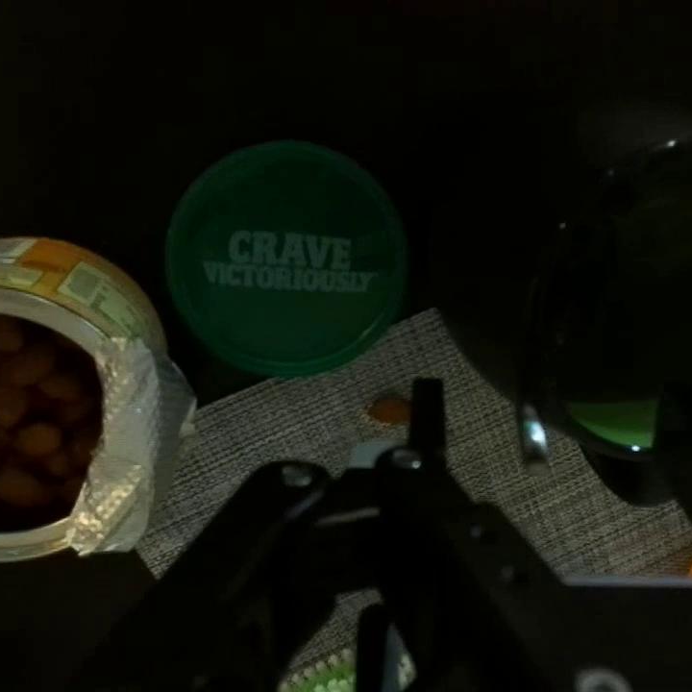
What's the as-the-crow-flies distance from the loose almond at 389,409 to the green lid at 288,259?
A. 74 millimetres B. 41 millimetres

A

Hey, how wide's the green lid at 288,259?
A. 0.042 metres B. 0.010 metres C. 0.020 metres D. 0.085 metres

D

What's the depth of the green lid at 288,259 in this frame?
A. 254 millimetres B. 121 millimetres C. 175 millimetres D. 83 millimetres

A

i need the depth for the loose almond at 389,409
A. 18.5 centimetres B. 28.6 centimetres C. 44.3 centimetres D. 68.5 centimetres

B

